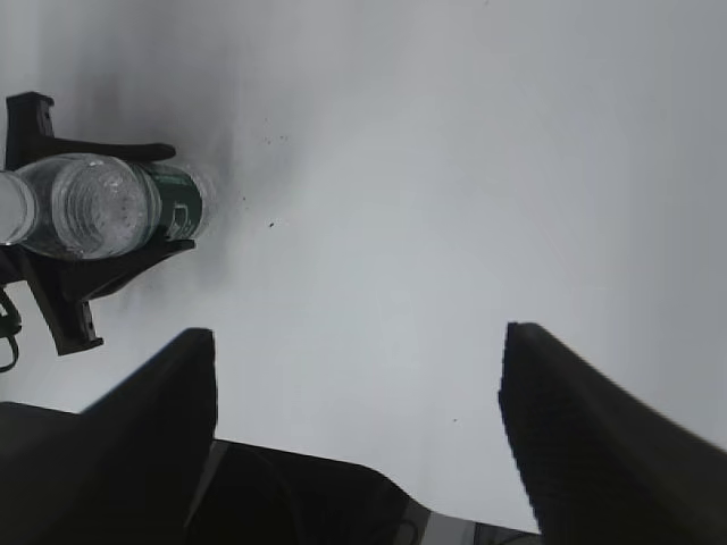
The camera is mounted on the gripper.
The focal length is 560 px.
how far do I still have to push forward to be even with the bottle at (72,207) -> 15.8cm.
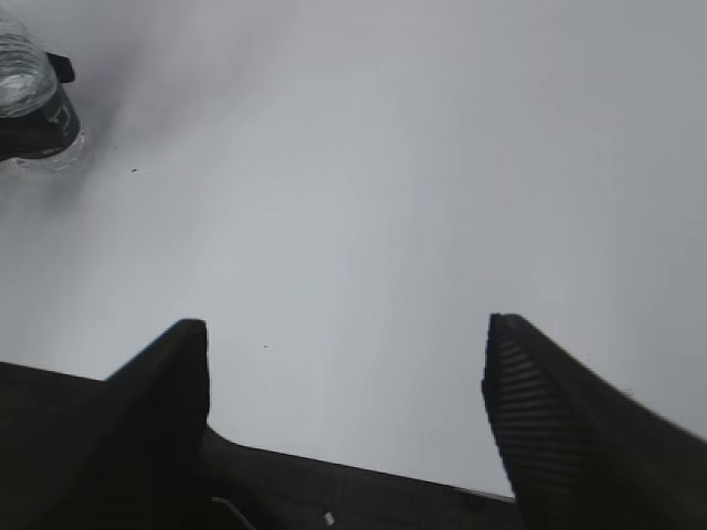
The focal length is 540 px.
how far do I still have to push forward to be even with the bottle at (42,137) -> 28.2cm.
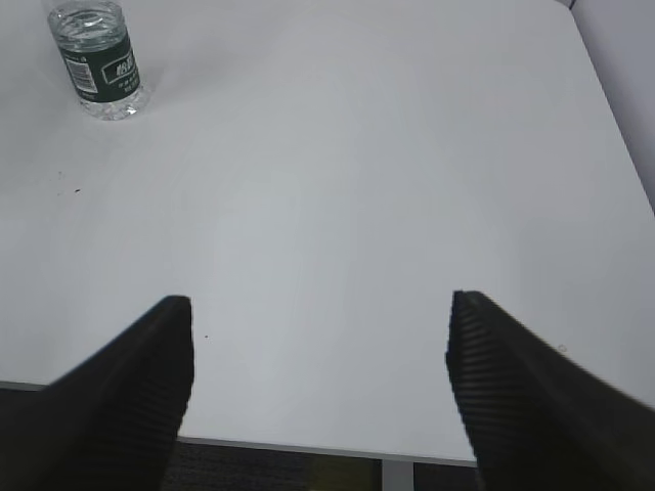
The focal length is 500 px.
how far do I still have to push forward to be even with the bottle at (89,31) -> 34.8cm.
